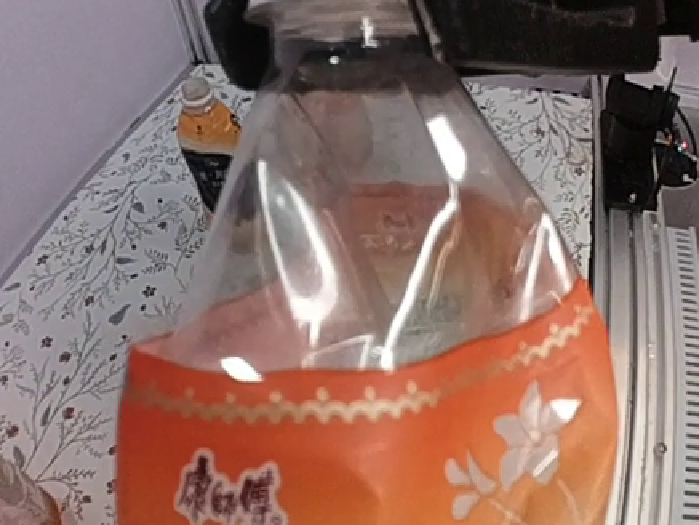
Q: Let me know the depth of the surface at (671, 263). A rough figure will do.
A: 54 cm.
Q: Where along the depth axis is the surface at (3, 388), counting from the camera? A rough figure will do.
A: 53 cm.
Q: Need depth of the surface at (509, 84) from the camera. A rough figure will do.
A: 80 cm.
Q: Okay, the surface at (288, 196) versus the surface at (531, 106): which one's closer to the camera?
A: The surface at (288, 196).
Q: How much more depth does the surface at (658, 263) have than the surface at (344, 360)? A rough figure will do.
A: 48 cm.
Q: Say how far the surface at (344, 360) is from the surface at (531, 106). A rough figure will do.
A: 78 cm.
